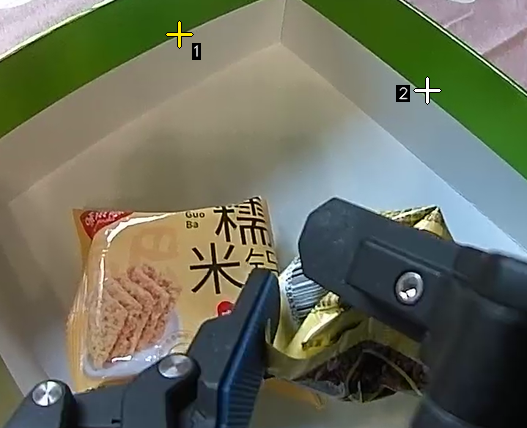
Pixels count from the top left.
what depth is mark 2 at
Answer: About 18.4 cm
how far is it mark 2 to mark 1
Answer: About 11.6 cm
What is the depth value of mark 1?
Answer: About 19.3 cm
